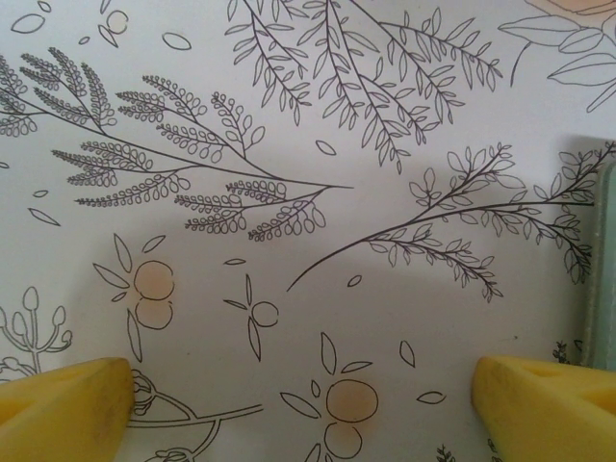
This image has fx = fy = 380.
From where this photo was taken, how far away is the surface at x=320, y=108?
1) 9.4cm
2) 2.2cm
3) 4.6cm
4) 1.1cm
1

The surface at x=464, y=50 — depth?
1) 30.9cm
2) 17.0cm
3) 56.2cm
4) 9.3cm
4

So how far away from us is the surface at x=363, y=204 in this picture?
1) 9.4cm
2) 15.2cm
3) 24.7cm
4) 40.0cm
1

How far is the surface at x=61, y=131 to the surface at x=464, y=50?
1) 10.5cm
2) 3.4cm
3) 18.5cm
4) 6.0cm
1

